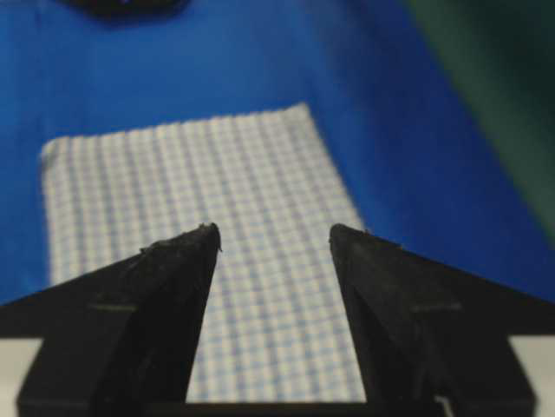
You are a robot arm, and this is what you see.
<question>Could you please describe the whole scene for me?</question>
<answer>A pale cloth with darker stripes lies flat on a blue surface, with the black fingers of a gripper reaching in from the bottom. A green area fills the upper right corner. Part of a dark object can be seen at the top left, but it is cut off by the edge of the photo.</answer>
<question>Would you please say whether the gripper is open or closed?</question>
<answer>The gripper is open, with a clear gap between its two fingers.</answer>
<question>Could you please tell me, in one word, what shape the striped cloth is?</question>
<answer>Rectangular</answer>
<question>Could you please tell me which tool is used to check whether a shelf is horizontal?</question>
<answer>A spirit level</answer>
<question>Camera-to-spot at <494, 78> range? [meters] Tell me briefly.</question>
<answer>Maybe 0.583 m.</answer>
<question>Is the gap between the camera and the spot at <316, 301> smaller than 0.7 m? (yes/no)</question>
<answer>Yes</answer>
